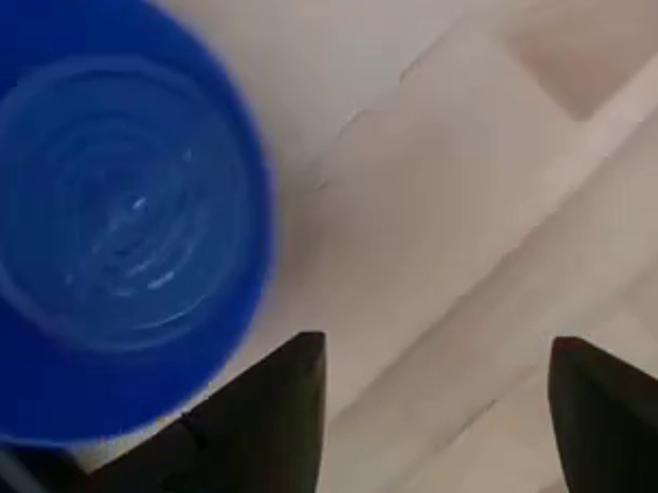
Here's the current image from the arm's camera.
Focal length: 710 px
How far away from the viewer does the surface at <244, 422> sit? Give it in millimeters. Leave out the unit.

74

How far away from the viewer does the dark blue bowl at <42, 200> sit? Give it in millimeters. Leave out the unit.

216

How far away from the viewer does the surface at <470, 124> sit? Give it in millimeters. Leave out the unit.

204

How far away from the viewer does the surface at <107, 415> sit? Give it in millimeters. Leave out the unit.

181

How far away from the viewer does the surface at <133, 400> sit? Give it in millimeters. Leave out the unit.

187

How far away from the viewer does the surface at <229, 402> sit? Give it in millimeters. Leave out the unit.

79

